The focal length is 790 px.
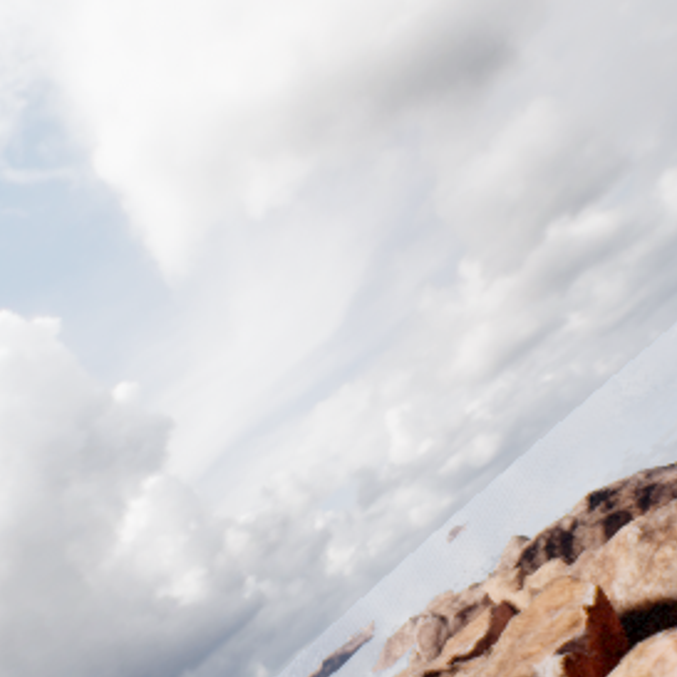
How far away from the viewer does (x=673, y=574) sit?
238ft

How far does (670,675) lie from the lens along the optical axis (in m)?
33.2

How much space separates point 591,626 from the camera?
183ft

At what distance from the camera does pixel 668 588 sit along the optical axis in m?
71.4

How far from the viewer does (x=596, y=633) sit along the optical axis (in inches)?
2288

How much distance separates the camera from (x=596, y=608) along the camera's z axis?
198 ft

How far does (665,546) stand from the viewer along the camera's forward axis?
254 feet
